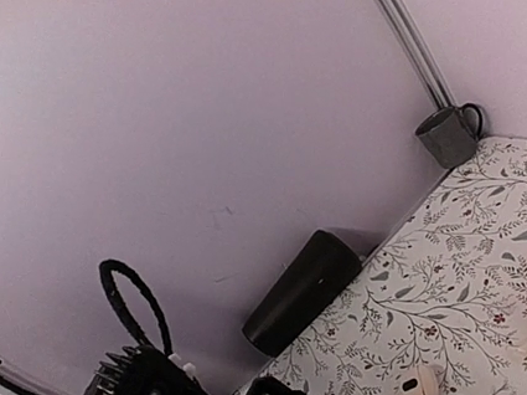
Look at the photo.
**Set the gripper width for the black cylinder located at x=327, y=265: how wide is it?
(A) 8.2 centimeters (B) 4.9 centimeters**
(A)

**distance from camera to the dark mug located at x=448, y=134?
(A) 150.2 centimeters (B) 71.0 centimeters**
(B)

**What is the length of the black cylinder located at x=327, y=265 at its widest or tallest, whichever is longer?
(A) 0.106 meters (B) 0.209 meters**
(B)

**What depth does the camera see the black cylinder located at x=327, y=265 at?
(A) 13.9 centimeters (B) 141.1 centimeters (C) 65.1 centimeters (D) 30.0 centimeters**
(C)

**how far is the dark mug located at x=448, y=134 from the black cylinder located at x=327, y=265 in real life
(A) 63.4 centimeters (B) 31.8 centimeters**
(B)

